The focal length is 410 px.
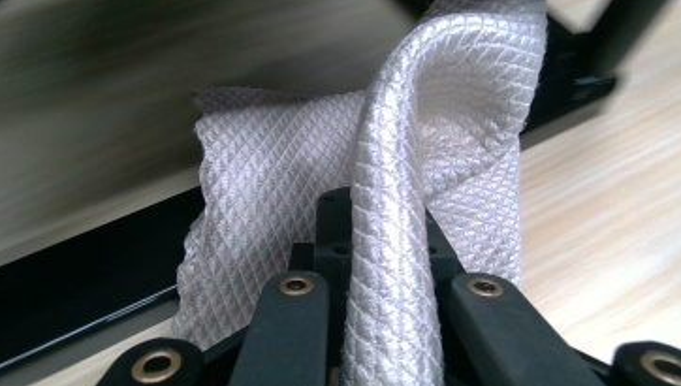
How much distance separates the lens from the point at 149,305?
108 millimetres

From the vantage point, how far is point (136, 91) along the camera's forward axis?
0.152 meters

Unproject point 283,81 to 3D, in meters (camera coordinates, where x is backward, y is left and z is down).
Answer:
(-0.157, 0.022, -0.042)

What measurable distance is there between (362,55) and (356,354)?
0.129 metres

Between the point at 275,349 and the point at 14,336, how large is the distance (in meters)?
0.089

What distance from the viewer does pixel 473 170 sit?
115 mm

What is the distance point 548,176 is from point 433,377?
0.316ft

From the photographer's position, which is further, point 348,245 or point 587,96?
point 587,96

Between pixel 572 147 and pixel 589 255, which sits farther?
pixel 572 147

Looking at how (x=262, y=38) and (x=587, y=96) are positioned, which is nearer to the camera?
(x=587, y=96)

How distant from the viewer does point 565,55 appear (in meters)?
0.156

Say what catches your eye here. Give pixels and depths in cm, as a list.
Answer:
- white textured cloth [403, 147]: 8.4 cm

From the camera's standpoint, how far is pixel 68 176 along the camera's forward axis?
132mm

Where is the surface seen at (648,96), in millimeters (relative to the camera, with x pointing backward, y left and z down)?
(-157, -116, -36)

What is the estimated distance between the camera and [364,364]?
0.064 meters

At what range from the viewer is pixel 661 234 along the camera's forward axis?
0.414ft

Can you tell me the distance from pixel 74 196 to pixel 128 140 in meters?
0.026

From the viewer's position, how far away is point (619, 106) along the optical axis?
0.154 meters
